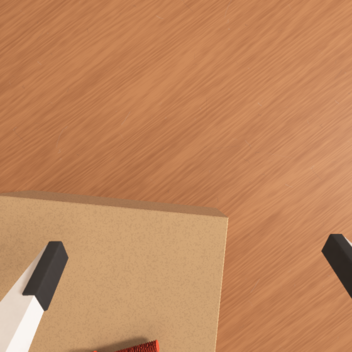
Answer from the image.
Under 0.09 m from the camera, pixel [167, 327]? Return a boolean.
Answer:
False
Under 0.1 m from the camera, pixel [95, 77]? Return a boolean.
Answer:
False
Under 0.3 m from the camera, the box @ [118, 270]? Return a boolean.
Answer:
True
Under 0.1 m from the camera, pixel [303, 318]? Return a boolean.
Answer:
False
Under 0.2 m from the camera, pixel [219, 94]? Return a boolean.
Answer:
False
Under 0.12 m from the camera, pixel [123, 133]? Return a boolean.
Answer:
False
